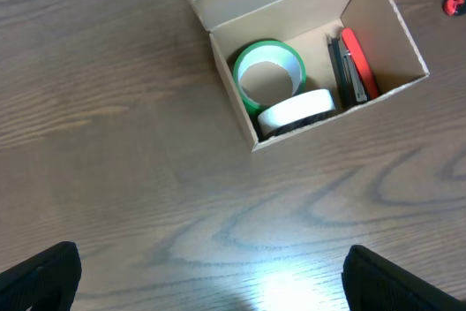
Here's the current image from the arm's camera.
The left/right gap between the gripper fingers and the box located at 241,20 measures 3.6 centimeters to the right.
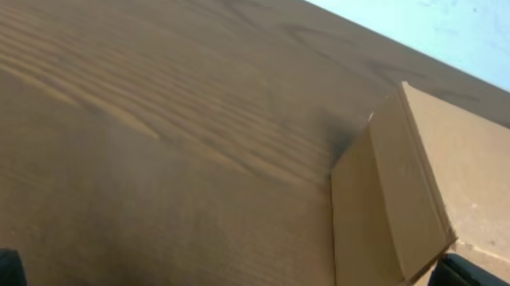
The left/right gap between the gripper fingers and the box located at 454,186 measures 11.9 centimeters to the right.
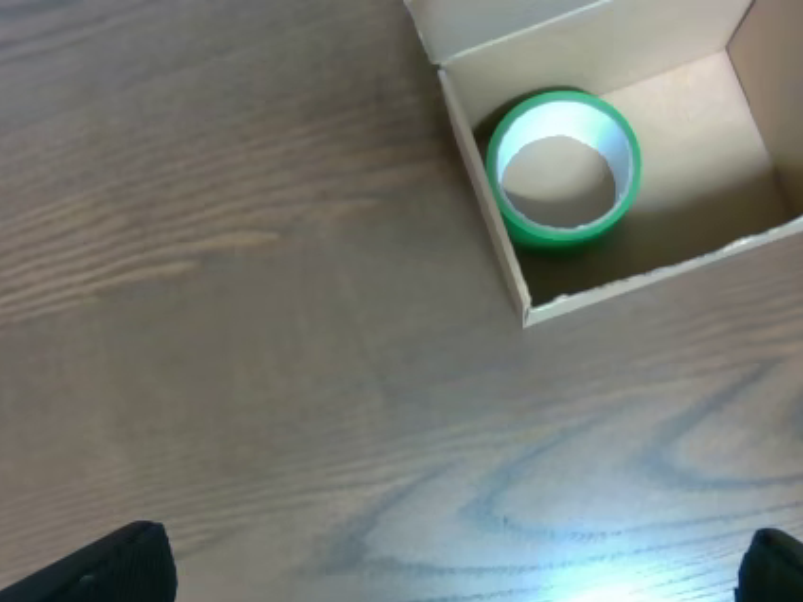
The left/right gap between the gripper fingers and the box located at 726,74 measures 18.0 centimeters to the right.
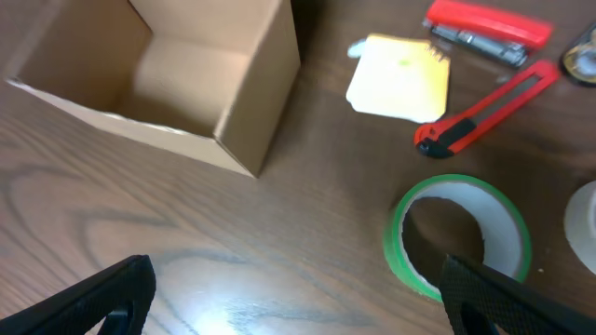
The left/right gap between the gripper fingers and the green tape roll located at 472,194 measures 13.5 centimeters to the right.
